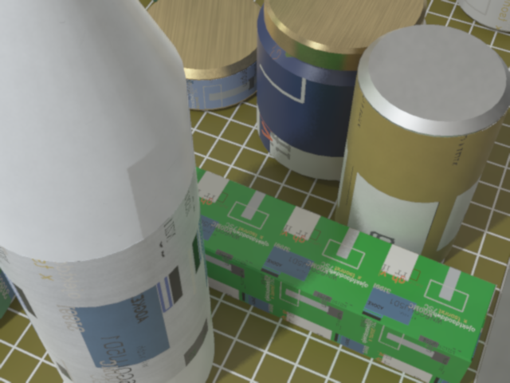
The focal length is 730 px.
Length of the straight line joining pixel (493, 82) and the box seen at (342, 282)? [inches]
4.4
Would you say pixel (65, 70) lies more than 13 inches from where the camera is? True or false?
false
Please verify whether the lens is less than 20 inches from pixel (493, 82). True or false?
true
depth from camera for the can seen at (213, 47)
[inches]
17.5
